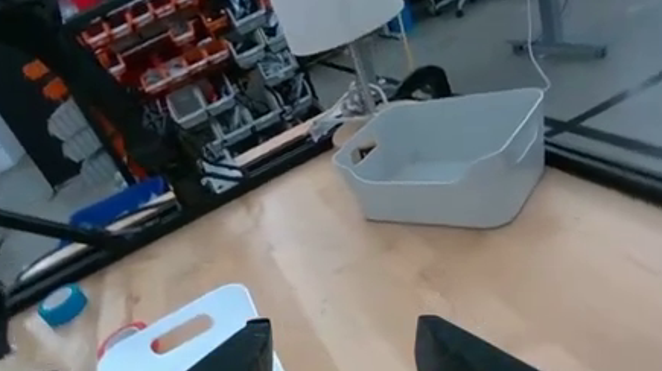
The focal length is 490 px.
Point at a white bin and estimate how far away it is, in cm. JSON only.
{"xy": [440, 163], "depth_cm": 60.3}
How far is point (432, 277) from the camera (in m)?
0.450
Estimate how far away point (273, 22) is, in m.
2.295
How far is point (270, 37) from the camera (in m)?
2.309
